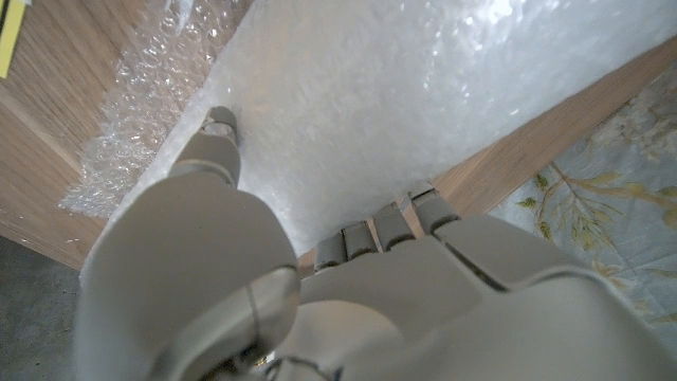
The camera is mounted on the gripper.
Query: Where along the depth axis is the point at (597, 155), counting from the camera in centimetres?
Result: From the viewpoint of this photo, the point at (597, 155) is 33.7 centimetres away.
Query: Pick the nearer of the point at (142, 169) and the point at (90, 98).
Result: Comparing the point at (142, 169) and the point at (90, 98), the smaller distance from the camera belongs to the point at (90, 98).
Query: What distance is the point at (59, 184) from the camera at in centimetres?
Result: The z-distance from the camera to the point at (59, 184) is 21.4 centimetres.
